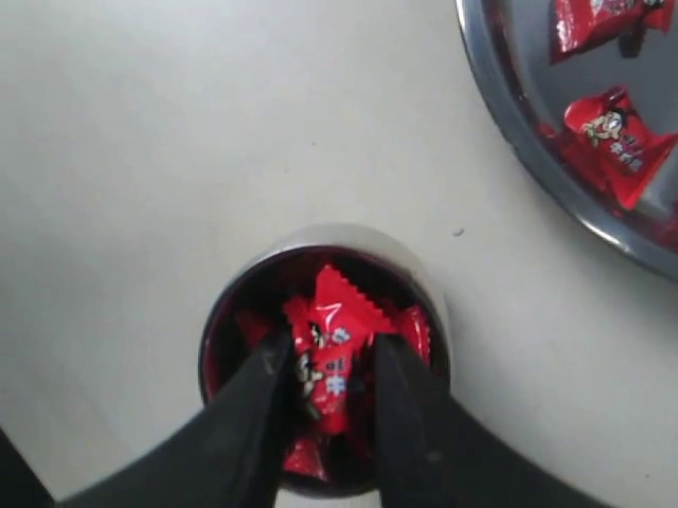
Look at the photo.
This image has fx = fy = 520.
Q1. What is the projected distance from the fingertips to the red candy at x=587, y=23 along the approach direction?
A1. 97 millimetres.

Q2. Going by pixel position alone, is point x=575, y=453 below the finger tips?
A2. Yes.

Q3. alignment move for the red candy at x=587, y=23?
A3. Right by 89 millimetres, up by 76 millimetres.

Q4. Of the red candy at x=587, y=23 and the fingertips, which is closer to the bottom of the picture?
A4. The fingertips.

